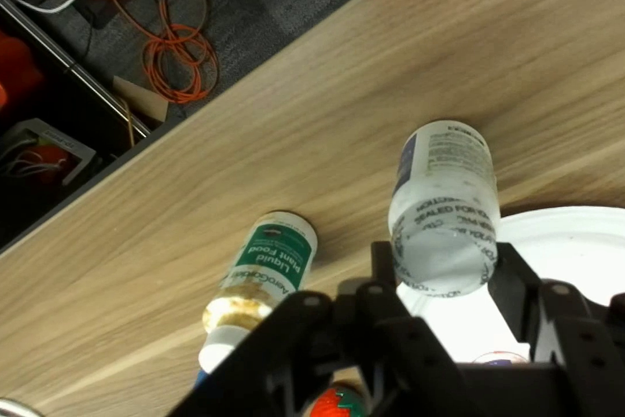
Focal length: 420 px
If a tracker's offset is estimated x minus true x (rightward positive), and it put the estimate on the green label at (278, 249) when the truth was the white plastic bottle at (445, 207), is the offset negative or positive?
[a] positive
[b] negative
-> [b] negative
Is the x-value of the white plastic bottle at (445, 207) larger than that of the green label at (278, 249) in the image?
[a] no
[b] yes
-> [b] yes
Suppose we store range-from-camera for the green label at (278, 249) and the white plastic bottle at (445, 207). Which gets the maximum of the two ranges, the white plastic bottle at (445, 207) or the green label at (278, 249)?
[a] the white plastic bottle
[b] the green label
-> [b] the green label
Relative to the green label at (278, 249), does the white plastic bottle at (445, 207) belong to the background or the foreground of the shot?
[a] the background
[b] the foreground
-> [b] the foreground
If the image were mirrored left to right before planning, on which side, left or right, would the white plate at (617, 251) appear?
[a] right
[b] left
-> [b] left
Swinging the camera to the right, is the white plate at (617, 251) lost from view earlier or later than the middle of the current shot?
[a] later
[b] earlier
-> [a] later
